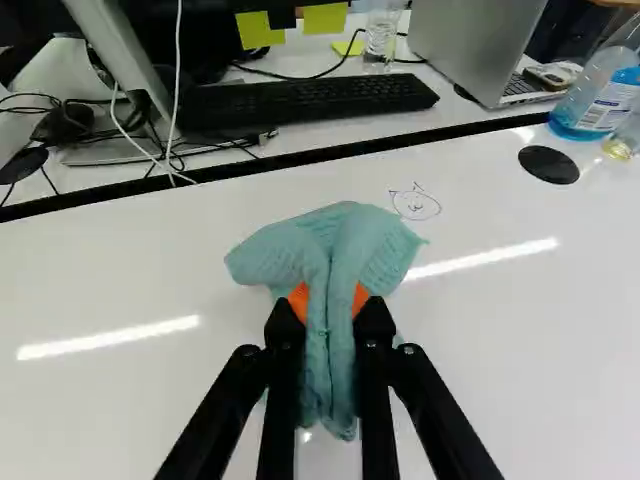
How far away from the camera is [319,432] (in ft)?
0.645

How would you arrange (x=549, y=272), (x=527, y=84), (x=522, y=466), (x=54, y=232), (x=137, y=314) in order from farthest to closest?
(x=527, y=84) > (x=54, y=232) > (x=549, y=272) > (x=137, y=314) > (x=522, y=466)

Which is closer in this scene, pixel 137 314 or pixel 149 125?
pixel 137 314

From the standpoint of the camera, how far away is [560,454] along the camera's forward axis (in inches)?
7.30

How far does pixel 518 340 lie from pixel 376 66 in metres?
0.539

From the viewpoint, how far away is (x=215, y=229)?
1.013ft

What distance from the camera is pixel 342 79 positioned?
451 mm

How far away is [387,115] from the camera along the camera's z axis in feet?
1.416

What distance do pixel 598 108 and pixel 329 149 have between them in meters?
0.421

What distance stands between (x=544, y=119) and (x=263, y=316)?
1.989 ft

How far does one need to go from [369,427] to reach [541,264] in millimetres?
306

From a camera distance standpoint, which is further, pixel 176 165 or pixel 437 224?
pixel 176 165

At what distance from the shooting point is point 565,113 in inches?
15.24

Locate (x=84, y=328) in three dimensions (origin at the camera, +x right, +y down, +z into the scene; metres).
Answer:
(-0.254, 0.082, 0.242)

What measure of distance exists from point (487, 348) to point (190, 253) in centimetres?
34.0

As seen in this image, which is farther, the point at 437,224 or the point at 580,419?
the point at 437,224

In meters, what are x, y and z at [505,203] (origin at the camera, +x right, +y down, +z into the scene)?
(0.245, -0.063, 0.329)

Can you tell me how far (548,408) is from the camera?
0.203 m

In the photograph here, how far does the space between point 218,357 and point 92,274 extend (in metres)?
0.192

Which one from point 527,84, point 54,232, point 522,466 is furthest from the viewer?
point 527,84

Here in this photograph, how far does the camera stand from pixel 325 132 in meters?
0.406

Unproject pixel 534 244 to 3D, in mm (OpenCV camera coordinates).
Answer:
(255, -6, 293)

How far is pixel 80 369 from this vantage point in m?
0.221
